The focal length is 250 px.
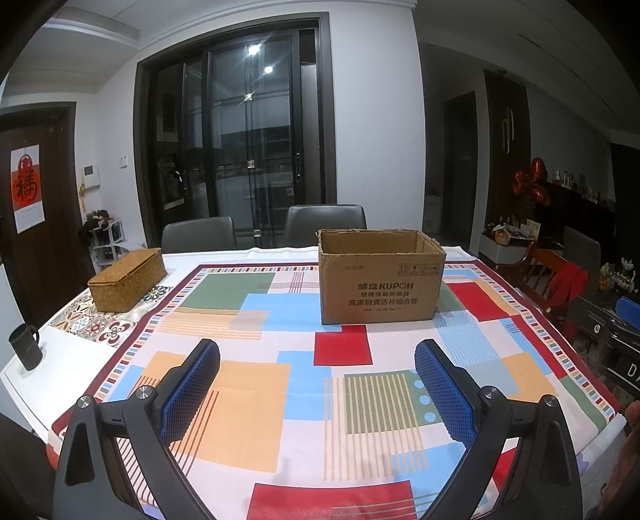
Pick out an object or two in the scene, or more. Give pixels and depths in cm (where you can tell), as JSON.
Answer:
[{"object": "cardboard box", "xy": [380, 288], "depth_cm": 43.0}, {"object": "woven basket", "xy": [127, 279], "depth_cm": 51.4}, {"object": "dark mug", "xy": [25, 346]}]

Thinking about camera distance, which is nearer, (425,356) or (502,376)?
(425,356)

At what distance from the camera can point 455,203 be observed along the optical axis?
2.995 m

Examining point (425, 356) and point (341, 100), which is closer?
point (425, 356)

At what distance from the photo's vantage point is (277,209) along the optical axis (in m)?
1.697

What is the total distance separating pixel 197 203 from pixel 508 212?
3142 mm

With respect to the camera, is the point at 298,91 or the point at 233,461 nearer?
the point at 233,461

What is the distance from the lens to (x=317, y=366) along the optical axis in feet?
1.222

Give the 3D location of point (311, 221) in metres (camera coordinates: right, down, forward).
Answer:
(-0.028, -0.234, 1.124)

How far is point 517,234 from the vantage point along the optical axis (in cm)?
191.0

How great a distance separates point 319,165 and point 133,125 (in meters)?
1.561

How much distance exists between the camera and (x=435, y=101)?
8.904 ft

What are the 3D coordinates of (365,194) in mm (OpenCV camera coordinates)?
(307, -497, 1502)

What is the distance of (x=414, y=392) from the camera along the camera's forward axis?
309 mm

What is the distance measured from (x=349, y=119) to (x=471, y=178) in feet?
6.777

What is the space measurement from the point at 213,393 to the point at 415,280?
390mm

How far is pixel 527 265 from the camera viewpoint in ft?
2.512

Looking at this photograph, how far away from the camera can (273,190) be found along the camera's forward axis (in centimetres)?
163.7
